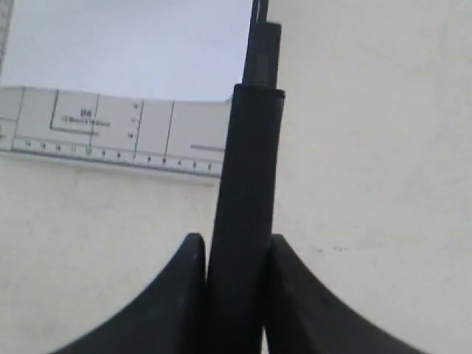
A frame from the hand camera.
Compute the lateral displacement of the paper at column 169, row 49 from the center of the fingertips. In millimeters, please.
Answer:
41 left
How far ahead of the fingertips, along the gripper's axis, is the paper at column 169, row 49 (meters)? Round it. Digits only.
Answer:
0.15
